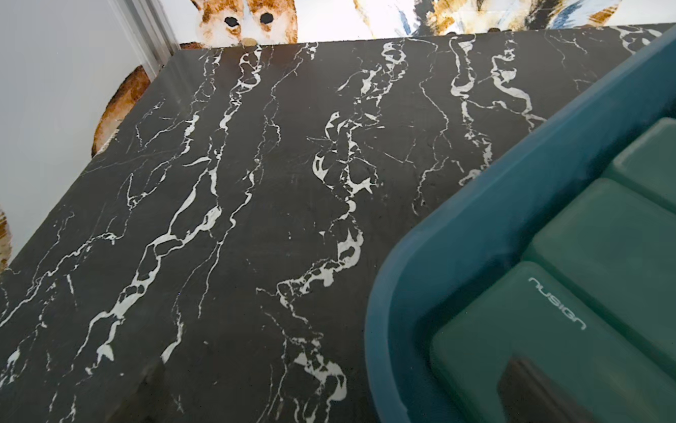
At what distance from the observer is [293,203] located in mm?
249

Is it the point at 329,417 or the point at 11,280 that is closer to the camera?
the point at 329,417

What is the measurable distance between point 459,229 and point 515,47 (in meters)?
0.275

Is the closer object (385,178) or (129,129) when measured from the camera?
(385,178)

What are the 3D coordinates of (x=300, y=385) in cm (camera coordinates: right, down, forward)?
(-1.9, 8.1, 18.0)

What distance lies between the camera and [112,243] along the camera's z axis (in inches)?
9.78

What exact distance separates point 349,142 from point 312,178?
4.5 centimetres

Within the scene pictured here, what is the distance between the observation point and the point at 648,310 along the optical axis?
0.488ft

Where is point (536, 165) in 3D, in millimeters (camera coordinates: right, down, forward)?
(95, -21, 163)

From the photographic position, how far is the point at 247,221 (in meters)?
0.245

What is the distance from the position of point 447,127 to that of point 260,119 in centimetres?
16.7

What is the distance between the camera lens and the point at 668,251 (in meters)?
0.160

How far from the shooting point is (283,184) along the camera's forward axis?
262 mm

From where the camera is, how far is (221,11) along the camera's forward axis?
407mm

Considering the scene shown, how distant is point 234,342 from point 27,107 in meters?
0.291

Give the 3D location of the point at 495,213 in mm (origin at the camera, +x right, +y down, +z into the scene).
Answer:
(74, 0, 161)

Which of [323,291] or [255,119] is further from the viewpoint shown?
[255,119]

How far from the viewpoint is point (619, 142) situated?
0.204 metres

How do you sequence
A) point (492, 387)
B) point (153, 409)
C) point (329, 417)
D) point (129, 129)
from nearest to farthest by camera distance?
point (153, 409) < point (492, 387) < point (329, 417) < point (129, 129)

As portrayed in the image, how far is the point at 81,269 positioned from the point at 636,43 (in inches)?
19.77

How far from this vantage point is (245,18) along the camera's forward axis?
410mm

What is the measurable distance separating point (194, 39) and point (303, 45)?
0.532ft

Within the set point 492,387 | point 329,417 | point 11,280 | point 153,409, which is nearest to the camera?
point 153,409
